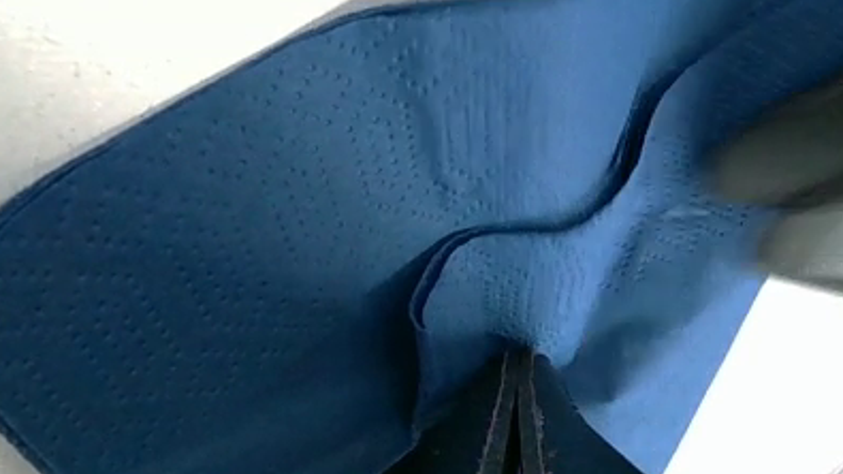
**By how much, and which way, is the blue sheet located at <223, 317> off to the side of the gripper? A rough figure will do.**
30 mm left

